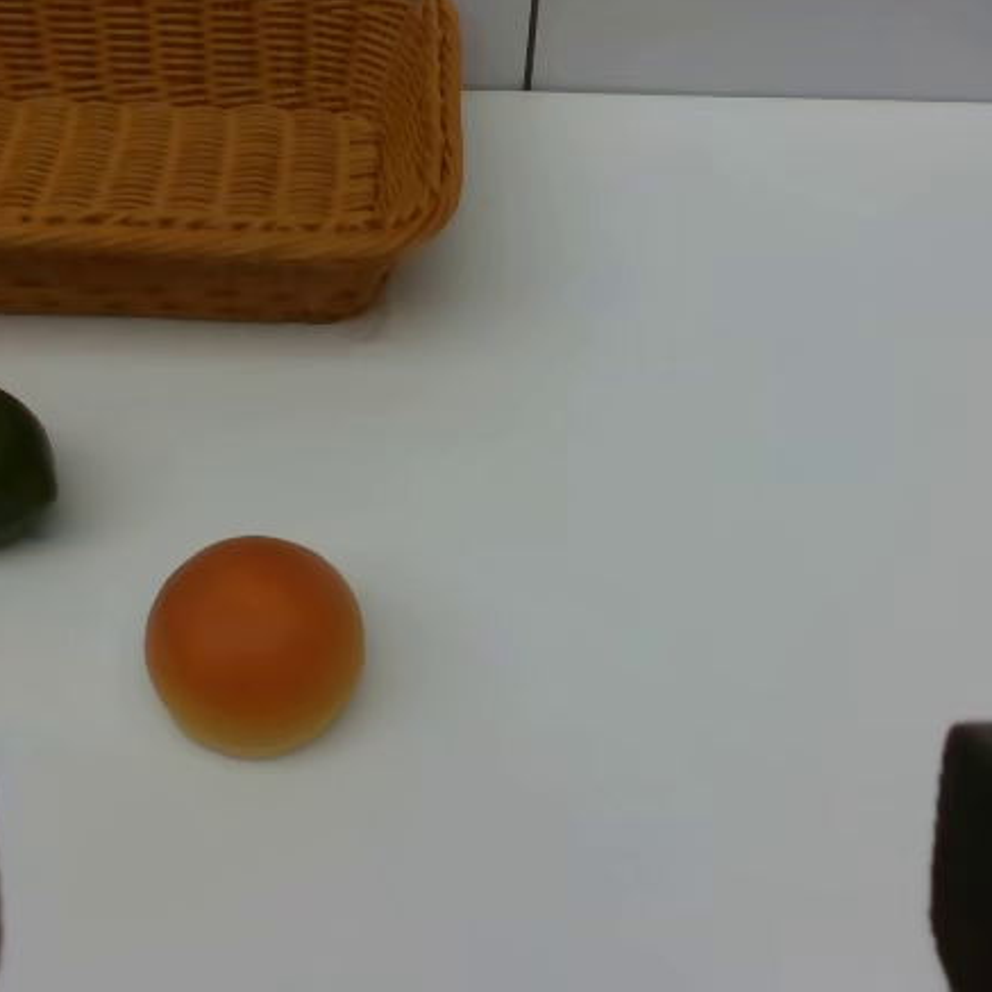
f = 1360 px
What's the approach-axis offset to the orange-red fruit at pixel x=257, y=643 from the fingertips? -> About 24.4 cm, forward only.
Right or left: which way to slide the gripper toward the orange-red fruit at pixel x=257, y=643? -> Left, that's it.
